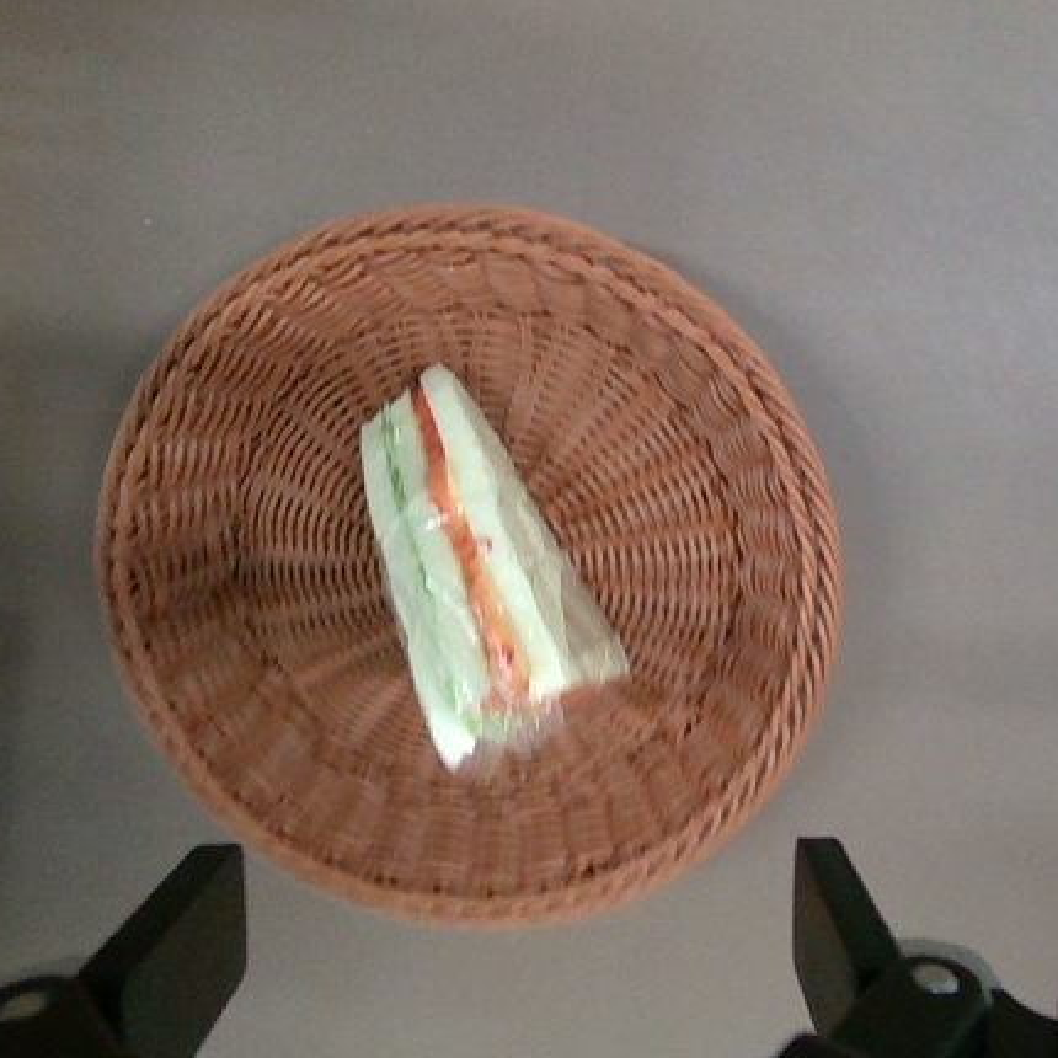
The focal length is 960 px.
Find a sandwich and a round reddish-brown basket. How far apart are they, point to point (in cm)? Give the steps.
Sandwich: pixel (481, 579), depth ≈ 32.2 cm
Round reddish-brown basket: pixel (234, 495), depth ≈ 40.9 cm
Gap in the image plane ≈ 12.5 cm
Depth gap = 40.9 − 32.2 = 8.7 cm
Distance = √(gap in the image plane² + depth gap²) = √(12.5² + 8.7²) = 15.2 cm
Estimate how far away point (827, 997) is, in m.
0.124
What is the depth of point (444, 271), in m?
0.366
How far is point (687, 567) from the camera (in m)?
0.411
